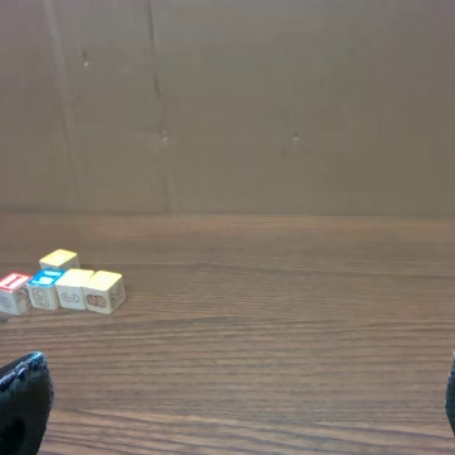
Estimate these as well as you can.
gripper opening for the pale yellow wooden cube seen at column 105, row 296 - 38 millimeters
